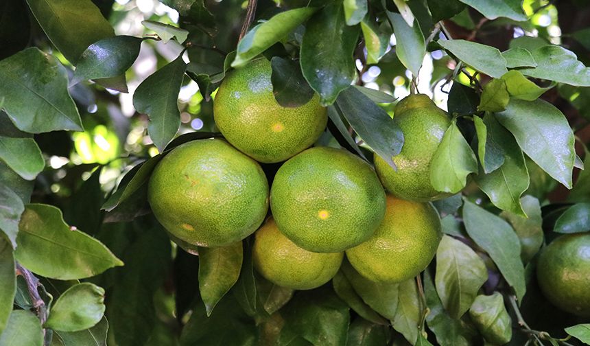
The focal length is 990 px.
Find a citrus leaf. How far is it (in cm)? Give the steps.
Location: (58, 246)
Edge pixels: (20, 227), (121, 264)
Apparent span = √((121 − 20)² + (264 − 227)²) = 108 px
Real span ≈ 5.8 cm
Distance from the camera = focal length × real span / apparent span = 990 × 5.8 / 108 = 53.2 cm
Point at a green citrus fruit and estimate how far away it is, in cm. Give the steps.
Location: (208, 193)
Edge pixels: (150, 183), (267, 204)
Apparent span = √((267 − 150)² + (204 − 183)²) = 119 px
Real span ≈ 7.1 cm
Distance from the camera = focal length × real span / apparent span = 990 × 7.1 / 119 = 59.1 cm
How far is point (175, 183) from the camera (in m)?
0.591
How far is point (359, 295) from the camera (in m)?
0.679
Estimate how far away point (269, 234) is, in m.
0.641
